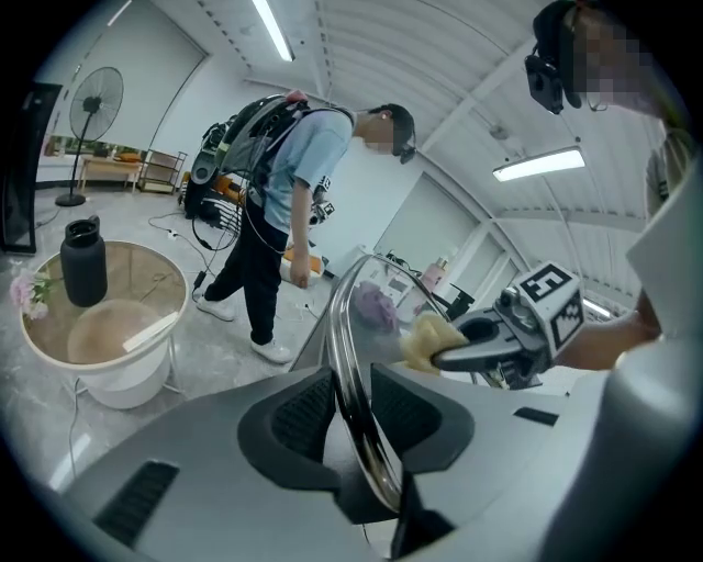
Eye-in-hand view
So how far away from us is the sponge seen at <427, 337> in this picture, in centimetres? 17.9 centimetres.
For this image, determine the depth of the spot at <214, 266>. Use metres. 1.332 metres.
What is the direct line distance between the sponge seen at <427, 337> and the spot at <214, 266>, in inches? 72.4 inches.
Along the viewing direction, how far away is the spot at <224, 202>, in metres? 1.968 metres.
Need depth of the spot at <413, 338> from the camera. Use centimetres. 18.4 centimetres.
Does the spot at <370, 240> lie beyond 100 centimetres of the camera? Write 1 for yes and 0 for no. 1
